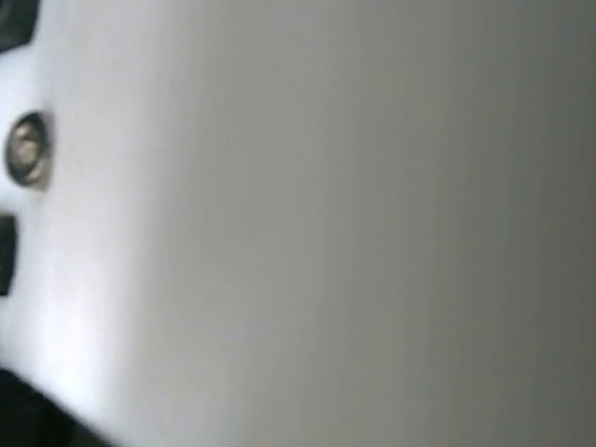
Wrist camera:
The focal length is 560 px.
<question>How far from the camera would you say the spot at pixel 383,185 is? Roughly is fine. Say it as you would aloud.</question>
<answer>Four centimetres</answer>
<question>What depth does the camera see the spot at pixel 19,293 at? Roughly is fine. Say it as you would aloud.</question>
<answer>Four centimetres</answer>
<question>Find the distance between the spot at pixel 117,131 and the spot at pixel 356,75. Roughly is fine. Say it as you would aloud.</question>
<answer>Two centimetres</answer>
<question>Estimate the distance from the camera to the spot at pixel 97,247. Roughly is fine. Say it as you would aloud.</question>
<answer>Four centimetres</answer>
<question>Does the spot at pixel 117,131 lie beyond 2 centimetres of the camera?</question>
<answer>Yes</answer>
<question>Are the camera and the spot at pixel 125,117 more than 2.8 centimetres apart?</question>
<answer>Yes</answer>
<question>Tell me if the spot at pixel 131,214 is nearer to the camera than 2 centimetres.</question>
<answer>No</answer>
